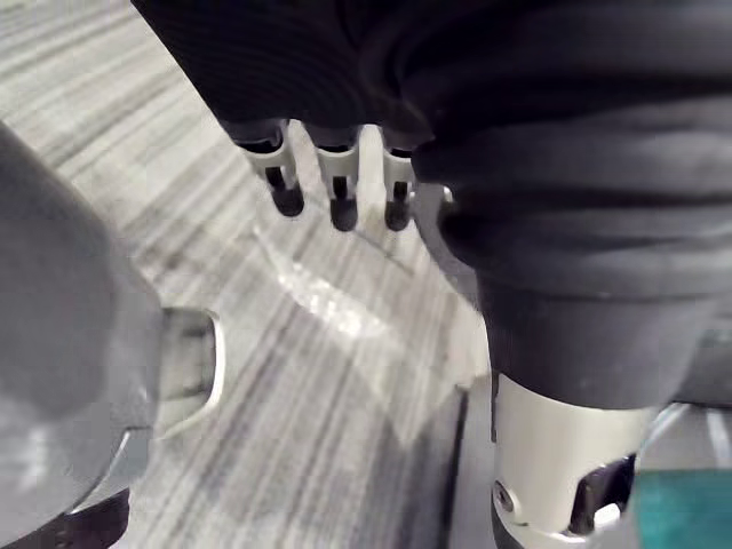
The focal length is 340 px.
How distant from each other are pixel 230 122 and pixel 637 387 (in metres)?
0.134

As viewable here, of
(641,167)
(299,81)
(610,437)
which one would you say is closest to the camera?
(641,167)

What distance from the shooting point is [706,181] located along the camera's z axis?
43 mm

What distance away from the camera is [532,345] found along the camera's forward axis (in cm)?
6.3

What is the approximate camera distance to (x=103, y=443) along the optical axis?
128 mm

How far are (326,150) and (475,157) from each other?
0.369ft

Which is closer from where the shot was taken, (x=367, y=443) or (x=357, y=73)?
(x=357, y=73)

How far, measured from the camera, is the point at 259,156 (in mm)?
148

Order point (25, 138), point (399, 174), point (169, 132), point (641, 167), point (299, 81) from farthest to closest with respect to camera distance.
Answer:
point (169, 132)
point (25, 138)
point (399, 174)
point (299, 81)
point (641, 167)

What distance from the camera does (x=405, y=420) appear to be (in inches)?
19.77

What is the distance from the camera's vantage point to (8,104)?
37.4 centimetres

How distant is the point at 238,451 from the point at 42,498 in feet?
0.939

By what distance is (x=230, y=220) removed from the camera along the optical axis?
47.0cm

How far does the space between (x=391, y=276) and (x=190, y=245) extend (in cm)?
31.3

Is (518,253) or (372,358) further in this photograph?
(372,358)

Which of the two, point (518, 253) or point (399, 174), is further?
point (399, 174)

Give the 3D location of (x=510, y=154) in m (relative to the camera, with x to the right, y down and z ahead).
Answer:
(0.018, -0.018, 0.048)

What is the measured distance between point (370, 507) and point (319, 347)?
0.668 feet

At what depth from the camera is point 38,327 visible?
108mm

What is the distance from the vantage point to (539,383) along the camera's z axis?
0.067m

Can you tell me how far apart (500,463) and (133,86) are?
0.608 meters

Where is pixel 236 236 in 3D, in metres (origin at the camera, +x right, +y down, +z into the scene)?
(-0.188, -0.067, 0.465)

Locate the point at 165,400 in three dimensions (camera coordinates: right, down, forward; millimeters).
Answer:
(-77, 42, 127)
